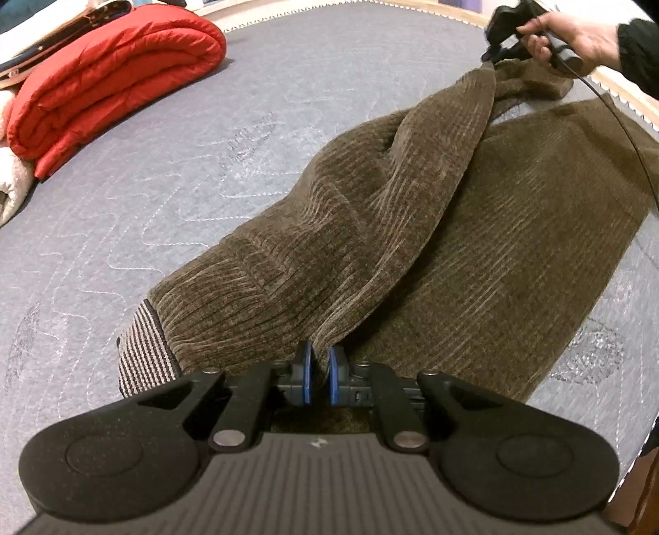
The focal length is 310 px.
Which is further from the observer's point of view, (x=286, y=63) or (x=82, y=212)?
(x=286, y=63)

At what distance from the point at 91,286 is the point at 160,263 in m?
0.10

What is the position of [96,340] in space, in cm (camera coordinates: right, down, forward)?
(-21.9, 6.3, 23.4)

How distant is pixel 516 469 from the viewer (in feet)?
0.14

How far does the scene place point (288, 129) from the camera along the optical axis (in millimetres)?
363

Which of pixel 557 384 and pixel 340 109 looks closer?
pixel 557 384

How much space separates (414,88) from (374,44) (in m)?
0.28

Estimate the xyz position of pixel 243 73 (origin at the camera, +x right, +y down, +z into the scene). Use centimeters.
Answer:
(-16.4, -43.1, 52.9)

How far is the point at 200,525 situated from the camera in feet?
0.11

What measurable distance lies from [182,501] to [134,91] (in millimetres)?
750

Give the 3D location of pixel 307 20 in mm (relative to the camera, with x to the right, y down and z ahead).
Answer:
(-46, -869, 768)

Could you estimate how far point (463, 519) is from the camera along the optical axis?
0.03 meters

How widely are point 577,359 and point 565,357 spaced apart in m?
0.01

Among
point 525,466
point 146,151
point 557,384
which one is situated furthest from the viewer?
point 146,151

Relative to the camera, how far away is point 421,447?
0.184 feet

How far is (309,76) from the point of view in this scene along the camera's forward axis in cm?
46.2

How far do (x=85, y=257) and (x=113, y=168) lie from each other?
200 millimetres

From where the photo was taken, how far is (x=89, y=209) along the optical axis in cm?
35.3

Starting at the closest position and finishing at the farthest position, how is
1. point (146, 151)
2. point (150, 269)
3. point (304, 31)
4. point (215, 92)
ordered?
1. point (150, 269)
2. point (146, 151)
3. point (215, 92)
4. point (304, 31)

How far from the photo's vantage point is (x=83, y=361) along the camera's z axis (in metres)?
0.22

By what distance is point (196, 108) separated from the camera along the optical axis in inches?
18.22

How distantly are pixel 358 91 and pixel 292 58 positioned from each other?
0.26 metres

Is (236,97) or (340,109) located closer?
(340,109)
